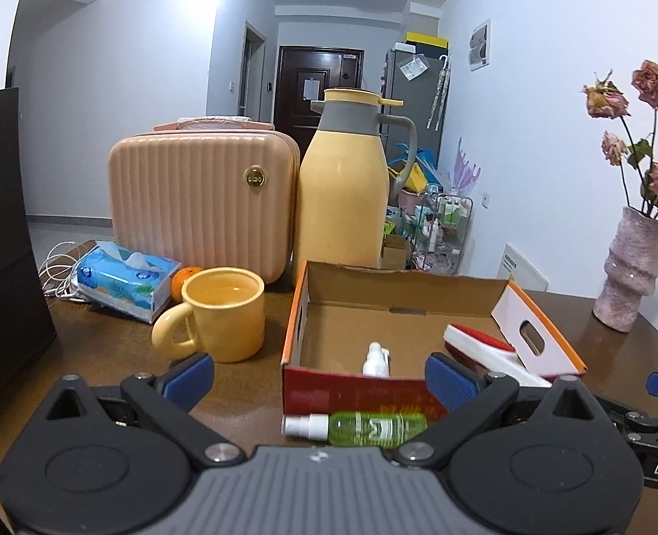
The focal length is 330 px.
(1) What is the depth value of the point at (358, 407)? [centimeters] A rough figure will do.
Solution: Depth: 28 cm.
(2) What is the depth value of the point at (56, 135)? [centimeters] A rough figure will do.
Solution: Depth: 237 cm.
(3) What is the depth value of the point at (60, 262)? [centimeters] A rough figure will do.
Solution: Depth: 51 cm.
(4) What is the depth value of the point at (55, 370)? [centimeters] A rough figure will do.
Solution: Depth: 28 cm.
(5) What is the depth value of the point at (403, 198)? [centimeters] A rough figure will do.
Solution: Depth: 275 cm.
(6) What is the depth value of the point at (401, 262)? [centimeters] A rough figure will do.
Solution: Depth: 220 cm.
